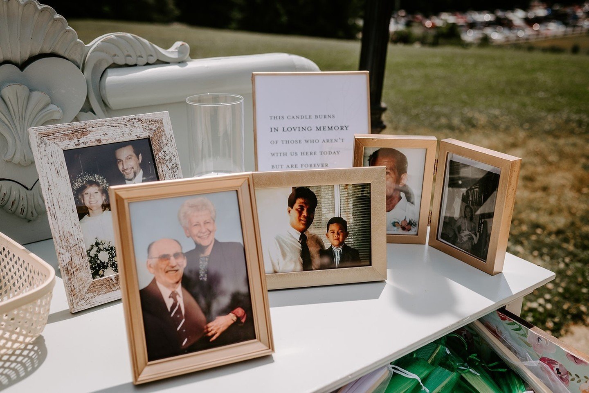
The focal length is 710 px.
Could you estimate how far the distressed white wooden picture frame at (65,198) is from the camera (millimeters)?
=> 958
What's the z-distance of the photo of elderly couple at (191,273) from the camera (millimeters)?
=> 878
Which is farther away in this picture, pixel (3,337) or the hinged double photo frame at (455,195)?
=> hinged double photo frame at (455,195)
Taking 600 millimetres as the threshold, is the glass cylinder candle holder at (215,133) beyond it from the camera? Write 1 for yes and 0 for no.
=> 1
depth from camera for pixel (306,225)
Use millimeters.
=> 1019
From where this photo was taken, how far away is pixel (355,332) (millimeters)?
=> 946
